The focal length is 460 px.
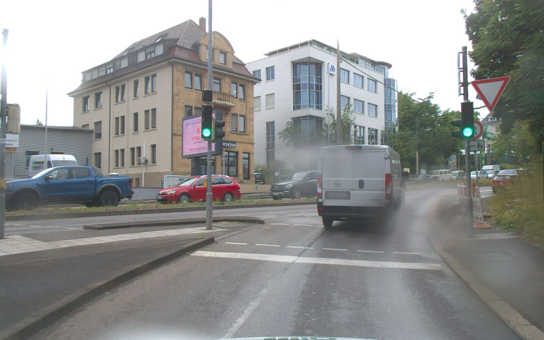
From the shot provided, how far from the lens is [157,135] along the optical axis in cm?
4274

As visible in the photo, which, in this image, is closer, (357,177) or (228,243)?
(228,243)

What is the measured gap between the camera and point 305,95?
57051 mm

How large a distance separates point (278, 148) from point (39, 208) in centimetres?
4188

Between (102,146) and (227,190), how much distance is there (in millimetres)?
30925

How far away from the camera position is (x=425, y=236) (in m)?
11.0

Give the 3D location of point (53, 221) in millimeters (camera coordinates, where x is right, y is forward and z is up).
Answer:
(-6773, 13867, -1572)

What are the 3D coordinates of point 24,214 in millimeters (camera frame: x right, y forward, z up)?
(-8246, 14969, -1467)

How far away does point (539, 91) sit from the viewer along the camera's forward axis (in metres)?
19.0

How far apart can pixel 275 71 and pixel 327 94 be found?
731 centimetres

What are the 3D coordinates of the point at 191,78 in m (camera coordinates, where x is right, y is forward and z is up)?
(-8.51, 45.82, 8.50)

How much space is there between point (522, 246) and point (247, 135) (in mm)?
39835

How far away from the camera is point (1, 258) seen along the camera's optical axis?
7.66 metres

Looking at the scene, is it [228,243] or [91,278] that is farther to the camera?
[228,243]

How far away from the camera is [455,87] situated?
10.4 meters

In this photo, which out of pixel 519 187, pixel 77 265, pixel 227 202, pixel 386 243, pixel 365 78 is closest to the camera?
pixel 77 265

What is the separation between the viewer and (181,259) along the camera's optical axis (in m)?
7.57

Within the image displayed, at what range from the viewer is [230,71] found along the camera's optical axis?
4554 cm

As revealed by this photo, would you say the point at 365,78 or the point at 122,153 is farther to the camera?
the point at 365,78

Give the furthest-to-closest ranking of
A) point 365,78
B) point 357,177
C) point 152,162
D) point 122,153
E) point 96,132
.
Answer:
1. point 365,78
2. point 96,132
3. point 122,153
4. point 152,162
5. point 357,177

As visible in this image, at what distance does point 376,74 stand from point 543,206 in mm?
57986

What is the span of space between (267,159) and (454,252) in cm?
5084

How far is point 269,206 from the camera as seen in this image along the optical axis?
2048cm
